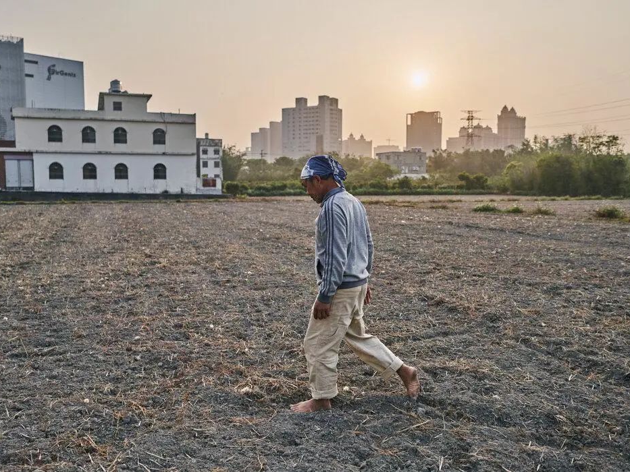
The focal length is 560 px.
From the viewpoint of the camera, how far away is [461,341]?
5.29 metres

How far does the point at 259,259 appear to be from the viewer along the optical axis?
10.3 meters

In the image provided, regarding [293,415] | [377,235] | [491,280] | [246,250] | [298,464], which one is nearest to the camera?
[298,464]

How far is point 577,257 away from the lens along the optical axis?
10.2 m

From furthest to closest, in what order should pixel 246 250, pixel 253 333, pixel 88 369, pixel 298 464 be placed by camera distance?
1. pixel 246 250
2. pixel 253 333
3. pixel 88 369
4. pixel 298 464

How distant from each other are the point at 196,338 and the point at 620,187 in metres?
49.5

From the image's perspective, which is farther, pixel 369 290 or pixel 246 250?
pixel 246 250

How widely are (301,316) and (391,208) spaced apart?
23.3 metres

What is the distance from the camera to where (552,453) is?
322 centimetres

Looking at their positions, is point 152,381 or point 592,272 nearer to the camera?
point 152,381

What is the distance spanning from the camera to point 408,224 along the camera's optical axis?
17822mm

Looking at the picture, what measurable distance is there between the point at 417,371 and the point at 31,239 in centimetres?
1168

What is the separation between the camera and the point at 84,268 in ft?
30.2

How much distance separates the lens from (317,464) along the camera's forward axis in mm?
3083

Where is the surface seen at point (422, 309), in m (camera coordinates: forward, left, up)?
(6.52, -1.25, -0.86)

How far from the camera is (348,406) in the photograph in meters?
3.85

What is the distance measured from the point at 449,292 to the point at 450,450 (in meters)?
4.25

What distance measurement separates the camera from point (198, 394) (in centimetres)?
402

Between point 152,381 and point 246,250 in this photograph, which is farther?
point 246,250

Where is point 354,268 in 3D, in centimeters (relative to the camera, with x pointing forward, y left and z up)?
(365, -26, -21)

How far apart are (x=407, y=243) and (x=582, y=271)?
4.49 meters

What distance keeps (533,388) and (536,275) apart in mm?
4721

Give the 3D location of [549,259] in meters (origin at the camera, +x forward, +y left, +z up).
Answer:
(9.95, -4.14, -0.42)
